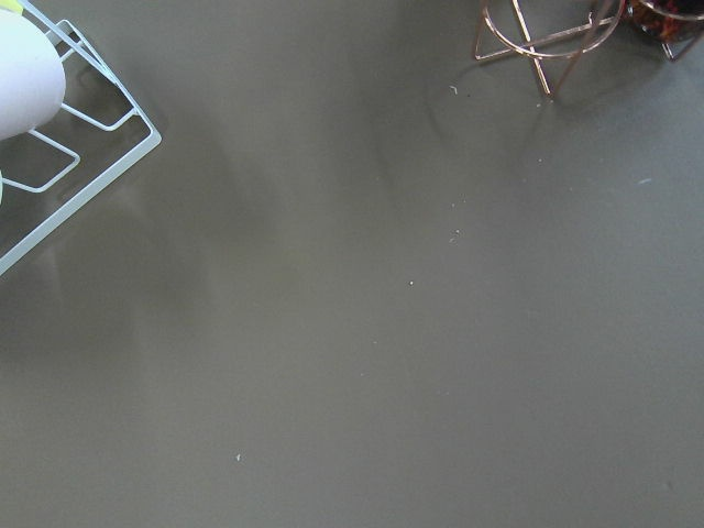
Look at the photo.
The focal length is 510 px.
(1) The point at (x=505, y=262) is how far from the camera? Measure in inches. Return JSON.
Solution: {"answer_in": 14.0}
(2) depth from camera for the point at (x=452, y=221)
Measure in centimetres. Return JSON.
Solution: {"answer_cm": 36.3}
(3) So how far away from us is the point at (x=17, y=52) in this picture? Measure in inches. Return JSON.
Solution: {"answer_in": 10.8}
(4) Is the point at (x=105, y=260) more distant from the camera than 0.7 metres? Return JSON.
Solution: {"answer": false}
